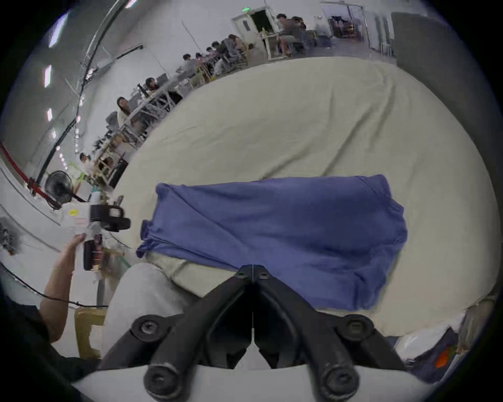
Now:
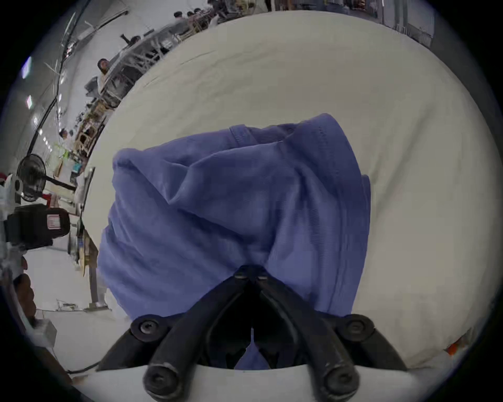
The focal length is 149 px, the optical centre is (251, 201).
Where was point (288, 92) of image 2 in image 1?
[217, 169]
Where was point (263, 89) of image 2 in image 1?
[209, 167]
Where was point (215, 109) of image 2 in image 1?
[191, 177]
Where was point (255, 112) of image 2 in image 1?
[203, 179]
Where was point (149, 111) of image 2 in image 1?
[164, 169]
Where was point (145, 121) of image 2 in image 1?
[161, 175]
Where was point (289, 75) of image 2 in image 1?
[221, 157]
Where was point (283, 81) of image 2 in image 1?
[218, 162]
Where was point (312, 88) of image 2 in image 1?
[226, 164]
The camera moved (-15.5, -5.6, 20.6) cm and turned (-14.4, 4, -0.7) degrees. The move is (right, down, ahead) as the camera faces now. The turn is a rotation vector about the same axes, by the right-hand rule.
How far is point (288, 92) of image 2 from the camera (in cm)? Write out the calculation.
Same point in image 1: (217, 169)
Lens distortion: too large to triangulate
Depth: about 13.2 cm
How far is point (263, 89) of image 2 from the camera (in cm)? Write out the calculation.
Same point in image 1: (209, 167)
Lens distortion: too large to triangulate
Depth: about 14.4 cm
